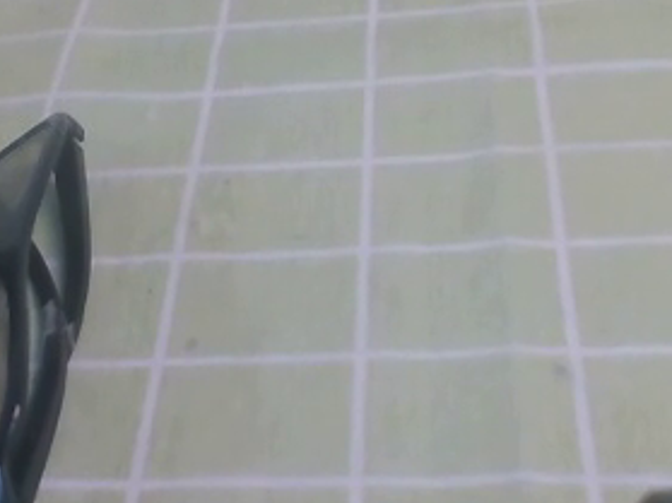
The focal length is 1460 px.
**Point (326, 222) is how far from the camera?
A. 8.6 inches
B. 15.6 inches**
B.

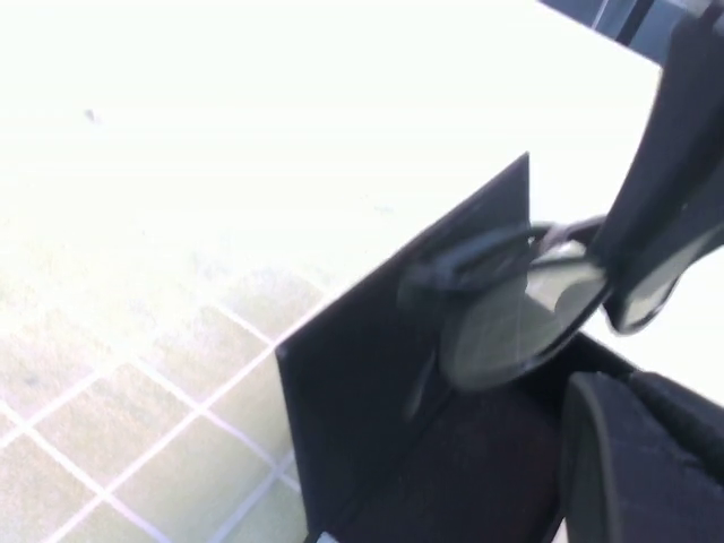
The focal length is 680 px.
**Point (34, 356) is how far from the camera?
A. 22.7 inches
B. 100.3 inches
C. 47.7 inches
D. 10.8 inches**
D.

